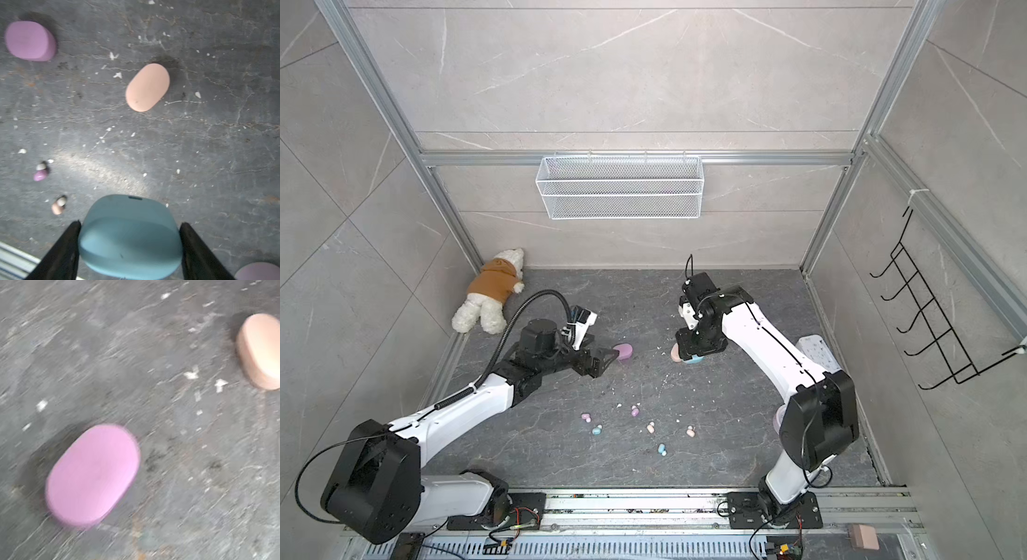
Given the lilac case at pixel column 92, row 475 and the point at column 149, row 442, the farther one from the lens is the point at column 149, row 442.
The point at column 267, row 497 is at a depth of 10.8 inches.
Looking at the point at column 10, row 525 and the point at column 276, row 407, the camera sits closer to the point at column 10, row 525.
